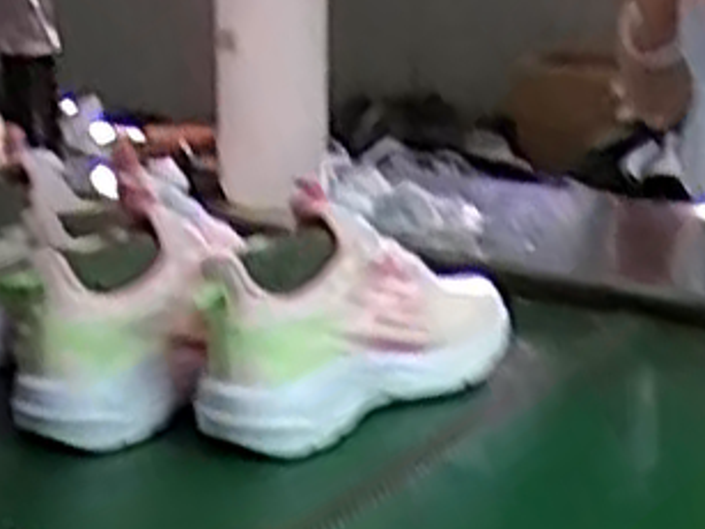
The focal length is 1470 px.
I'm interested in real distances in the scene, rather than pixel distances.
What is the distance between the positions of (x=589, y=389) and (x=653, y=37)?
525 mm

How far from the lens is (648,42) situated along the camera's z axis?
1343 mm

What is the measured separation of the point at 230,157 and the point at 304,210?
377 mm

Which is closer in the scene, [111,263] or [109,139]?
[111,263]

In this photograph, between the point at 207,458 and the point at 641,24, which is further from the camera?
the point at 641,24

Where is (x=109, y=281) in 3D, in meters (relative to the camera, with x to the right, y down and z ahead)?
(-0.141, 0.010, 0.845)

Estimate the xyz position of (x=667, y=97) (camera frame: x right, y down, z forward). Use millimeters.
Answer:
(296, -157, 1391)

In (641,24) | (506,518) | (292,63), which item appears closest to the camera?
(506,518)

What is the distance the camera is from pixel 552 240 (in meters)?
1.17

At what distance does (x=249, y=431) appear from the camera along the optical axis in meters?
0.82

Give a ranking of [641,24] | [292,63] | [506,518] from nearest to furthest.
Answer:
[506,518] < [292,63] < [641,24]

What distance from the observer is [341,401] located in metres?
0.85

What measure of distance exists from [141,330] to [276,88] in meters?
0.43

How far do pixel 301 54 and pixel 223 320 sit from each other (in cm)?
45.8

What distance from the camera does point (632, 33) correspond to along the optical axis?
135.4 centimetres

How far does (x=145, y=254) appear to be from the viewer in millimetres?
857

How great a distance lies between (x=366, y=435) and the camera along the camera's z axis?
33.89 inches

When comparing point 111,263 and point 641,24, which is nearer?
point 111,263

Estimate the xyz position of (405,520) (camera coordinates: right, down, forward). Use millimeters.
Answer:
(28, 137, 781)

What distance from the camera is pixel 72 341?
0.82 m

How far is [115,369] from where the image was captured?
83.9 centimetres

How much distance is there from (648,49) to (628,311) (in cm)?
41.2

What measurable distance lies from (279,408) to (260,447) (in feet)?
0.08
